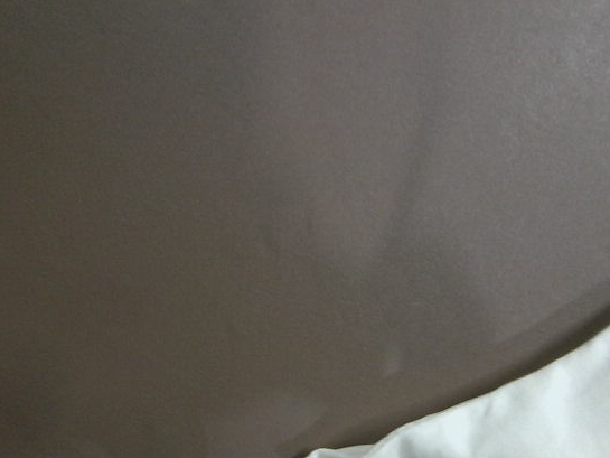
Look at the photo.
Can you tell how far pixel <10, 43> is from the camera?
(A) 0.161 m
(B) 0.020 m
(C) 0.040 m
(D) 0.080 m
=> (A)
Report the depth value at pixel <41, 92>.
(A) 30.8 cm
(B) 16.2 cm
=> (B)
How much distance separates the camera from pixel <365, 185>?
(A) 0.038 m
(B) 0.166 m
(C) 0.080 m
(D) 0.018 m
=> (B)
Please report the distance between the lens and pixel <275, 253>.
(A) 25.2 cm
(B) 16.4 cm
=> (B)
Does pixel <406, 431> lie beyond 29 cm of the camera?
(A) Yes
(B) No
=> (B)
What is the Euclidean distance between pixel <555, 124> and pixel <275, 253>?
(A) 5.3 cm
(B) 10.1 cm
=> (B)
